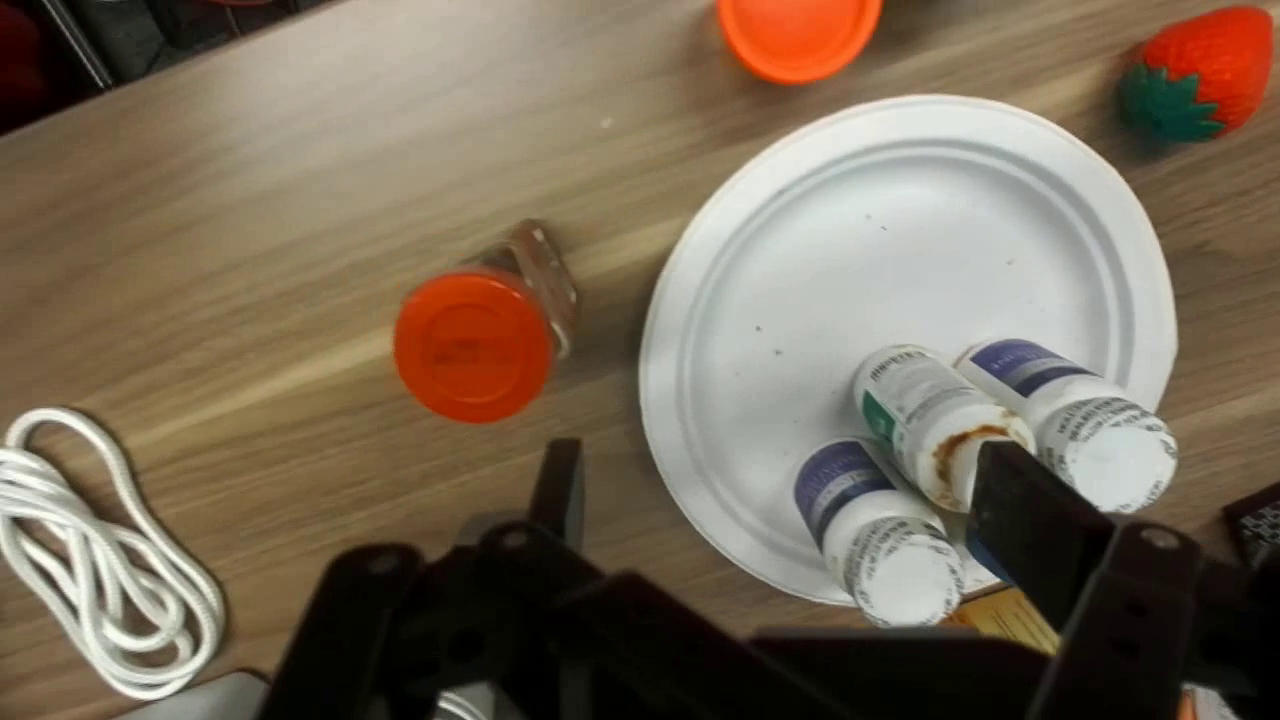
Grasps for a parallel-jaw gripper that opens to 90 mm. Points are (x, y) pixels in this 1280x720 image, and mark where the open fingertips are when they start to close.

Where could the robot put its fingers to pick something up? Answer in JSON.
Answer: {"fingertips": [[399, 261], [576, 383]]}

